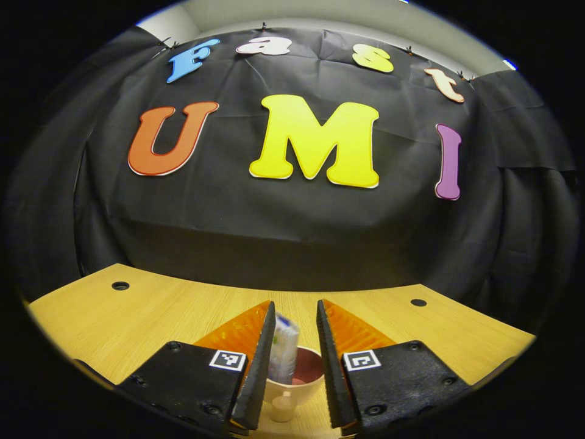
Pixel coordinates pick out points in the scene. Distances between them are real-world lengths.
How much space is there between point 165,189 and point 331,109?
0.503 meters

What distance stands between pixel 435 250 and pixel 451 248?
0.091 meters

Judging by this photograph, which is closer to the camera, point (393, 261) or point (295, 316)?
point (295, 316)

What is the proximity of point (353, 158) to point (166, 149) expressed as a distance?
1.661 feet

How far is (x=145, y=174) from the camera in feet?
1.345

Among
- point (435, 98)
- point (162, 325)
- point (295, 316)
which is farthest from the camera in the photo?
point (435, 98)

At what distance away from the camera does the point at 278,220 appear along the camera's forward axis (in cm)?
45.7

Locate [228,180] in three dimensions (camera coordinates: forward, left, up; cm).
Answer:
(44.6, 15.6, 10.6)

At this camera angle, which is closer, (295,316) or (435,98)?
(295,316)

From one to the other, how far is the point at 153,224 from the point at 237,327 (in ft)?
1.560

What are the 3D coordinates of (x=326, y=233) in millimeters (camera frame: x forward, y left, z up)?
(468, -84, -38)

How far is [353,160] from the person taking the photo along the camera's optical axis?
0.463 meters

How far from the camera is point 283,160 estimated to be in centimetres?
45.6

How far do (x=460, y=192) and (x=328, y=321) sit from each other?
70.5cm

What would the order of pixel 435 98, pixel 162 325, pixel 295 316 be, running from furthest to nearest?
pixel 435 98
pixel 295 316
pixel 162 325

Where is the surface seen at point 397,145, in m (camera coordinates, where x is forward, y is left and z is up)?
(0.463, -0.296, 0.243)

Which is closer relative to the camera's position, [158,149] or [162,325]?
[162,325]

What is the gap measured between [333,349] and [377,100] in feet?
2.194

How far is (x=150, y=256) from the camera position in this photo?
1.403 feet

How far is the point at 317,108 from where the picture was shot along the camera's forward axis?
0.450 meters

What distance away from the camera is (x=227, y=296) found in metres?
0.415

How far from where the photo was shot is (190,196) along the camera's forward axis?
0.433m

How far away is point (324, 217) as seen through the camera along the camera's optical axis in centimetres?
46.5
